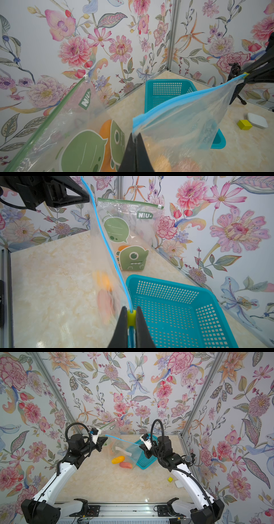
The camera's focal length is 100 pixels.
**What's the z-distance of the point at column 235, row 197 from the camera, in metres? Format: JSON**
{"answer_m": 0.324}

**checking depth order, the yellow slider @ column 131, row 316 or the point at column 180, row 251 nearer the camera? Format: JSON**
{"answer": "yellow slider @ column 131, row 316"}

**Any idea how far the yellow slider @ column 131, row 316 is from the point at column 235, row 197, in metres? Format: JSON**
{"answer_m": 0.485}

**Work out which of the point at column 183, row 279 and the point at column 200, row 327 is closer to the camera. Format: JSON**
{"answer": "point at column 200, row 327"}

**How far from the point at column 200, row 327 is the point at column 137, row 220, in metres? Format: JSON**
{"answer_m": 0.471}

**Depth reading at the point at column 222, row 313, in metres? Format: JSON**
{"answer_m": 0.337}

